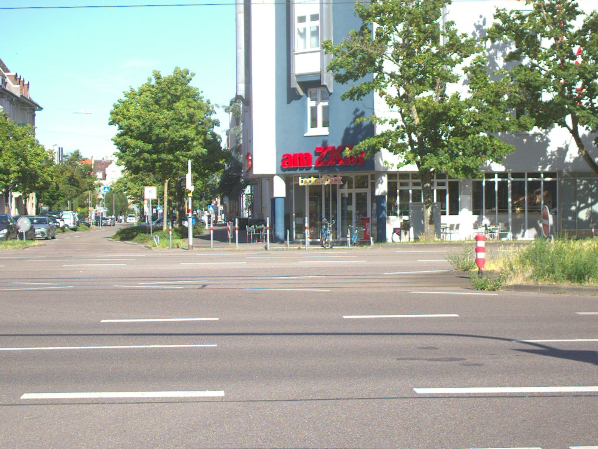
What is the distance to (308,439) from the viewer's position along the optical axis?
8.06m

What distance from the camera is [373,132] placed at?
53044 mm

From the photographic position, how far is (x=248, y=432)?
843 centimetres

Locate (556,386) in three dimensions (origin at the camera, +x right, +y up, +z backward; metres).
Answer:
(2.06, -1.28, -10.25)

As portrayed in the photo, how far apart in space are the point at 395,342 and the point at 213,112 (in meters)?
63.3

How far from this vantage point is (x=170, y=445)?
7992mm

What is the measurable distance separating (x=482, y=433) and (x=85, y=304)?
1113 cm

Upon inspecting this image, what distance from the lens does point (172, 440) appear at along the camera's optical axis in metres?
8.15

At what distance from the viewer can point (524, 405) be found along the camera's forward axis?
9.42 m

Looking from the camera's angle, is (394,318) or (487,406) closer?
(487,406)

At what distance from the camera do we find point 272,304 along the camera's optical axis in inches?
716

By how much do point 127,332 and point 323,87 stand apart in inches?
1614

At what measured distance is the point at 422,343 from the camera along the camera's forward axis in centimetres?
1328

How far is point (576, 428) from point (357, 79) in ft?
126

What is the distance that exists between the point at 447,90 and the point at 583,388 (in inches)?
1348

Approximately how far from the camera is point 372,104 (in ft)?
174

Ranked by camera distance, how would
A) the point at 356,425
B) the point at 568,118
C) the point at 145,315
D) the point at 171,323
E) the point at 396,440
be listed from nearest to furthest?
1. the point at 396,440
2. the point at 356,425
3. the point at 171,323
4. the point at 145,315
5. the point at 568,118

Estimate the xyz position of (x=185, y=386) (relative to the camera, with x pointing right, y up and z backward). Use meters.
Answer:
(-0.92, -1.30, -10.38)

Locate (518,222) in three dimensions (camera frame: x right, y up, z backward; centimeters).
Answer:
(944, 11, -5508)

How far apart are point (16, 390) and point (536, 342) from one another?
18.8ft

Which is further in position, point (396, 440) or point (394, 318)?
point (394, 318)

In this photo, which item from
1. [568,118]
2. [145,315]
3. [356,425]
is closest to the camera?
[356,425]

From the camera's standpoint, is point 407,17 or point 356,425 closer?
point 356,425
